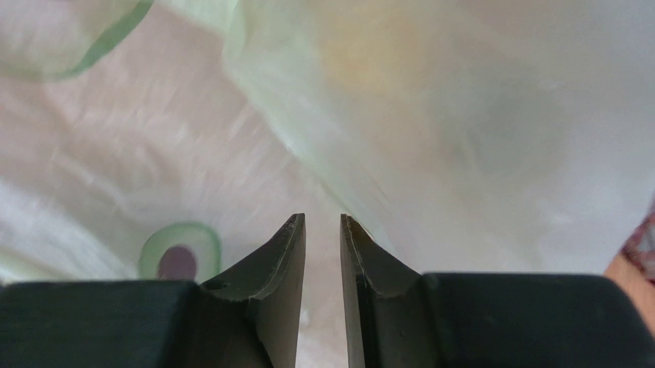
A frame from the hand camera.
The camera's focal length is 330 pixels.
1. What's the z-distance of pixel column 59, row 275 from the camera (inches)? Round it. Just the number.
8
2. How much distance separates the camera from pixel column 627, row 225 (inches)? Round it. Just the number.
9
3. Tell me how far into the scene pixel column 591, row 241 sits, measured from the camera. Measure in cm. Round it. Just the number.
25
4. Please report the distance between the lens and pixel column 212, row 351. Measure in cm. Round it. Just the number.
4
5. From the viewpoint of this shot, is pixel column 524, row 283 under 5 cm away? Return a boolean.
true
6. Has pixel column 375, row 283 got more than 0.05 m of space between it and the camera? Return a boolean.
true
